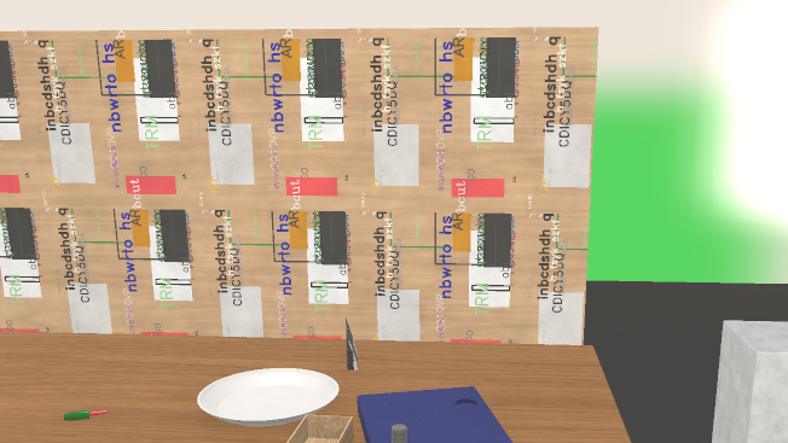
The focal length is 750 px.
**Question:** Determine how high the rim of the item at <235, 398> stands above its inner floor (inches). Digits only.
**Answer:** 0.6

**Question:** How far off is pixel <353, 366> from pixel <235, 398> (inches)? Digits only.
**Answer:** 6.5

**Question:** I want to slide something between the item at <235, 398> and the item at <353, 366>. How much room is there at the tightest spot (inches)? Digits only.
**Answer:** 2.4

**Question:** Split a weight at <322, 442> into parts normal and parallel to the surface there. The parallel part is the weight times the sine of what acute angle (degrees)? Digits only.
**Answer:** 2

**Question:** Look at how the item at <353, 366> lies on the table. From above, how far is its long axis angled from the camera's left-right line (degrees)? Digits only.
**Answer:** 86

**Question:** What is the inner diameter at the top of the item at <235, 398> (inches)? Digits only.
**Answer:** 6.0

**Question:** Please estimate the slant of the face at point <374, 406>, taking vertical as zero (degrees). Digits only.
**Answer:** 90

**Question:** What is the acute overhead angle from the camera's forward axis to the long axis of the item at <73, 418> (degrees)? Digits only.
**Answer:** 74

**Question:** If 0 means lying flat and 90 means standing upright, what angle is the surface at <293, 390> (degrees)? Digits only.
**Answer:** 2

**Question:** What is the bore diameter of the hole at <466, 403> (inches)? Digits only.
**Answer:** 0.9

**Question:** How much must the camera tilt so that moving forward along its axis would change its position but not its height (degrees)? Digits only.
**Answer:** 9

